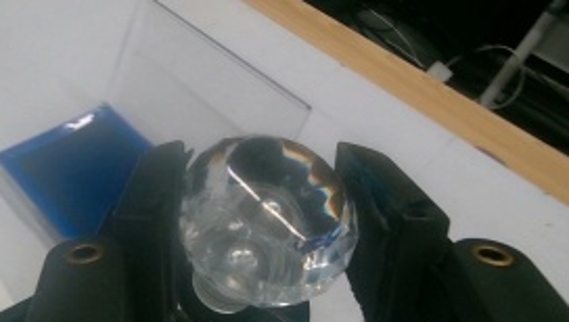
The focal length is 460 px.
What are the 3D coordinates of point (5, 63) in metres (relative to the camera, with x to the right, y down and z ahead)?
(-0.222, -0.078, 0.335)

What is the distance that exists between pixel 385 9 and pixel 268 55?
1.689 metres

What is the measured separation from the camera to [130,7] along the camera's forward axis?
17.00 inches

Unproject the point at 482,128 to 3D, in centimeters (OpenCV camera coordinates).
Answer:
(18.5, -3.1, 45.9)

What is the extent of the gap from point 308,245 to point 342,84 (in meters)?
0.350

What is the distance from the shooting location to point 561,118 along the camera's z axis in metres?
1.721

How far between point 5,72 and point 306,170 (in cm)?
33.1

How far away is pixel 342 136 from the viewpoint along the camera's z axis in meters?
0.373

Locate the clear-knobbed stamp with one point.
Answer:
(262, 220)

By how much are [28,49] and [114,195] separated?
0.605ft

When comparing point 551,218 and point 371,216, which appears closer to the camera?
point 371,216

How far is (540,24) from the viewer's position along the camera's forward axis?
58.44 inches

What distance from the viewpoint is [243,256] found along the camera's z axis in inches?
3.39

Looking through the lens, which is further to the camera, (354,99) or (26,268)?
(354,99)

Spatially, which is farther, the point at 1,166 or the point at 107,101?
the point at 107,101

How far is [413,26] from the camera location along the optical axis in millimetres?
1913

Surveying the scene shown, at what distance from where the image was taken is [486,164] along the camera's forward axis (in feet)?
1.287

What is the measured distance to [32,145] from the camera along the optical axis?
0.889ft
